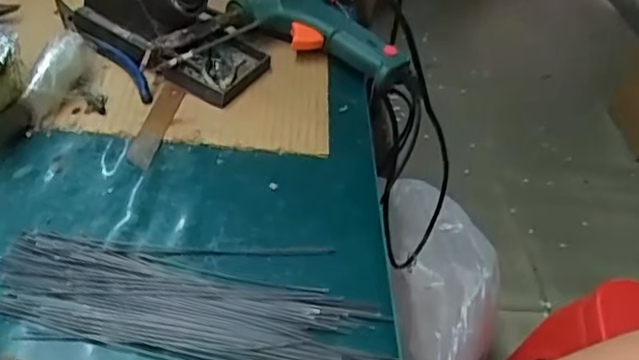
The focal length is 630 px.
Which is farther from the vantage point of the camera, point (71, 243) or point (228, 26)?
point (228, 26)

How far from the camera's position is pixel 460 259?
2.466 ft

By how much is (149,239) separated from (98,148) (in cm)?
9.7

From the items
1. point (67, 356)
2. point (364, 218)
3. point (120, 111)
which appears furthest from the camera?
point (120, 111)

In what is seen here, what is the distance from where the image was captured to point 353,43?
20.86 inches

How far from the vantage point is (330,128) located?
19.12 inches

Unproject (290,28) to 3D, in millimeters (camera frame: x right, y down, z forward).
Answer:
(-26, -135, 559)

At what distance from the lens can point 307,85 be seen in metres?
0.524

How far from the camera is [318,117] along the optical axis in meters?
0.487

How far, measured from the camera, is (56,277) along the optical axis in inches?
14.20

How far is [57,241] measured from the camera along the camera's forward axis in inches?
14.88

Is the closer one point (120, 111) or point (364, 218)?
point (364, 218)

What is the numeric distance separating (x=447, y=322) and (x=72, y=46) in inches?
21.03

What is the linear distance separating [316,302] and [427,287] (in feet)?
1.389

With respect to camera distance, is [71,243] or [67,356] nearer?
[67,356]

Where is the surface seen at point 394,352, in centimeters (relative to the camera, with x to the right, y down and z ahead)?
(4.1, 9.4, 35.4)

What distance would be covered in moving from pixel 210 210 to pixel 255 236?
35mm

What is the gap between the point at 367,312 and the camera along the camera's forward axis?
367 millimetres

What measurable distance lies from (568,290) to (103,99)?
4.013 feet

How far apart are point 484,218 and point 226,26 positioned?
106.0cm

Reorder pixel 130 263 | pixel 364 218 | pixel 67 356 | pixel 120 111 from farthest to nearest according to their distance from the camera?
pixel 120 111 > pixel 364 218 > pixel 130 263 > pixel 67 356

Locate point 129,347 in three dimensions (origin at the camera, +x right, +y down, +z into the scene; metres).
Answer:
(-0.101, 0.088, 0.336)

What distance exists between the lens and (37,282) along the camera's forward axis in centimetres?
35.9
